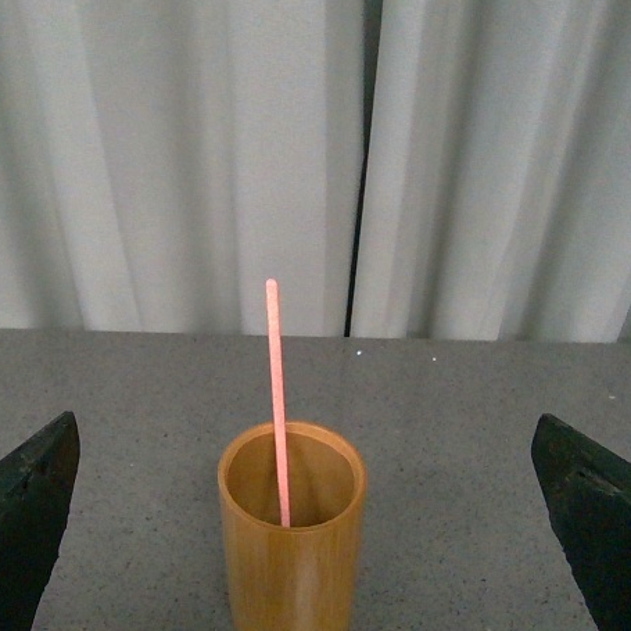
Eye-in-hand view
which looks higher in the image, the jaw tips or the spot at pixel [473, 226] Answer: The spot at pixel [473, 226].
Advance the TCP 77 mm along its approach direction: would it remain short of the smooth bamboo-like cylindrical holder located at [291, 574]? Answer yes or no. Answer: Yes.
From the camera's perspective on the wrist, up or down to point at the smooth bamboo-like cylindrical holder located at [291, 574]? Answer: Down.
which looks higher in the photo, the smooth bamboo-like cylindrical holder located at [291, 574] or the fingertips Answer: The fingertips.
